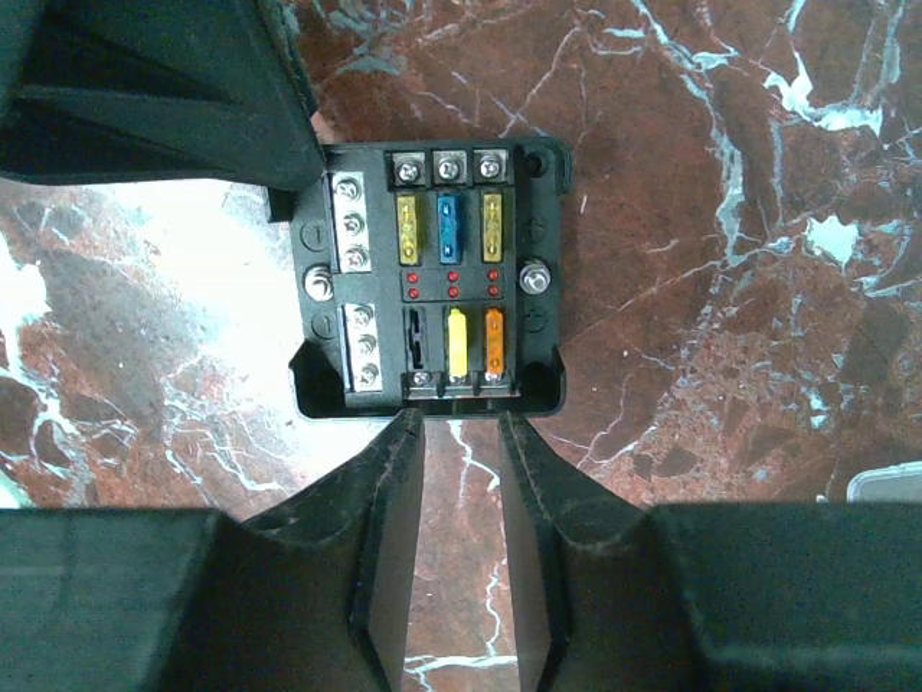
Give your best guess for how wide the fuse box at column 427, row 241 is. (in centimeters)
8.4 centimeters
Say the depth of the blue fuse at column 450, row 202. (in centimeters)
16.5 centimeters
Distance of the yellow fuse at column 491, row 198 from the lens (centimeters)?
16.6 centimeters
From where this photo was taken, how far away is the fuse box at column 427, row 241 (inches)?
6.8 inches
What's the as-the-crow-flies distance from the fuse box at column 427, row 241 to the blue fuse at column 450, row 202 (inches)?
0.6 inches
